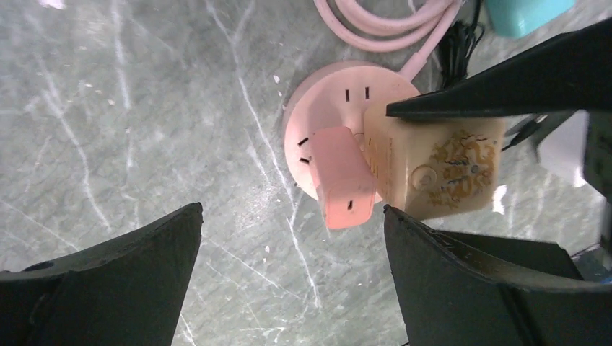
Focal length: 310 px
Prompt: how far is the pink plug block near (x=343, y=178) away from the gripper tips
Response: Approximately 1.2in

